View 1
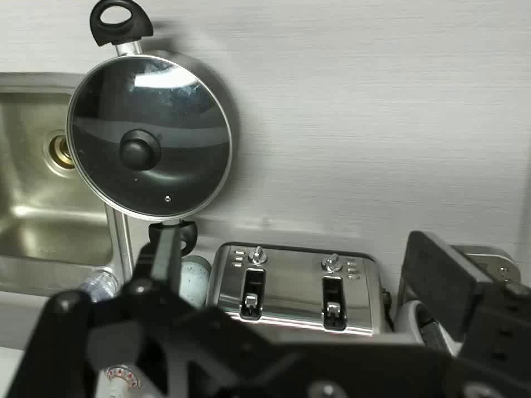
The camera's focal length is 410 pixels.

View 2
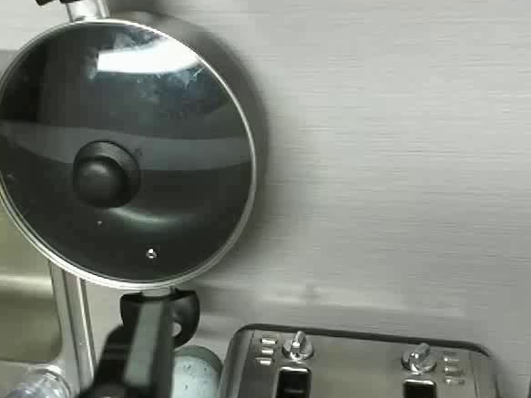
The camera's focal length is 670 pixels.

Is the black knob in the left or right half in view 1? left
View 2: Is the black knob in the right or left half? left
